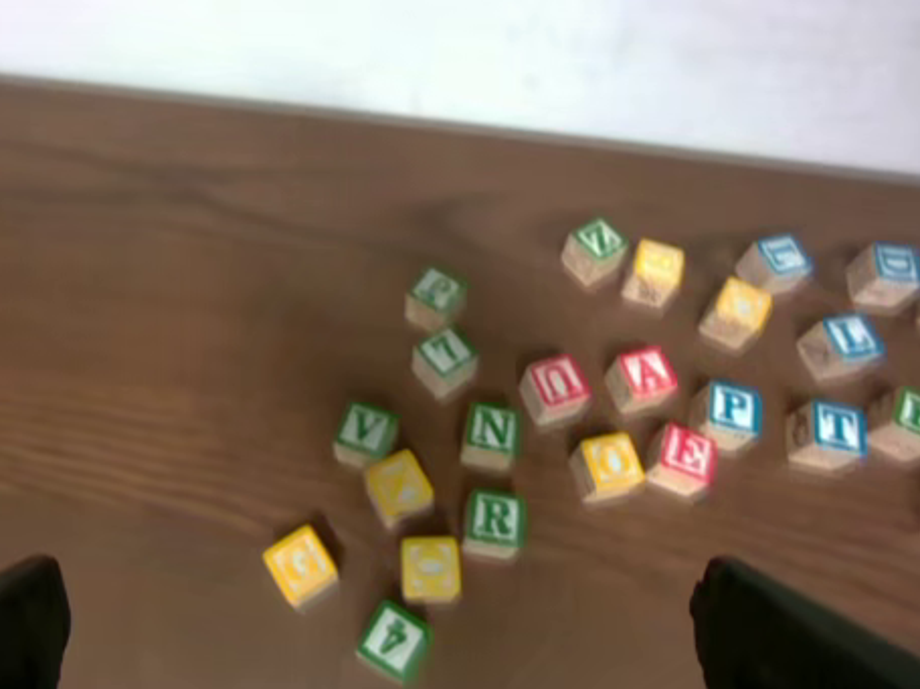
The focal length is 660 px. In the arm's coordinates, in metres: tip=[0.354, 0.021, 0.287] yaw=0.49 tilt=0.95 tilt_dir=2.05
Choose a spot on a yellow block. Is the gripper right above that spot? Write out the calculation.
Yellow block: at (431, 552)
Going straight down, the gripper lands at: (362, 683)
Gap right in the image ≈ 0.036 m
Gap up in the image ≈ 0.063 m
Image right, in the arm's axes = (cos(yaw), sin(yaw)) = (cos(0.49), sin(0.49)) = (0.882, 0.471)
Image up, in the arm's axes = (-sin(yaw), cos(yaw)) = (-0.471, 0.882)
Move = gap right × image right + gap up × image up = 0.036 × (0.882, 0.471) + 0.063 × (-0.471, 0.882) = (0.002, 0.073) m
New position = tip + move = (0.354, 0.021) + (0.002, 0.073) = (0.356, 0.094) m
Distance to move = √(0.002² + 0.073²) = 0.073 m
Lined up (within 0.02 m)? 0.073 ≥ 0.02, so no
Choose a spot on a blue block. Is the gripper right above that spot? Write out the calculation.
Blue block: at (840, 421)
Going straight down, the gripper lands at: (362, 683)
Gap right in the image ≈ 0.283 m
Gap up in the image ≈ 0.142 m
Image right, in the arm's axes = (cos(yaw), sin(yaw)) = (cos(0.49), sin(0.49)) = (0.882, 0.471)
Image up, in the arm's axes = (-sin(yaw), cos(yaw)) = (-0.471, 0.882)
Move = gap right × image right + gap up × image up = 0.283 × (0.882, 0.471) + 0.142 × (-0.471, 0.882) = (0.183, 0.259) m
New position = tip + move = (0.354, 0.021) + (0.183, 0.259) = (0.537, 0.280) m
Distance to move = √(0.183² + 0.259²) = 0.317 m
Lined up (within 0.02 m)? 0.317 ≥ 0.02, so no
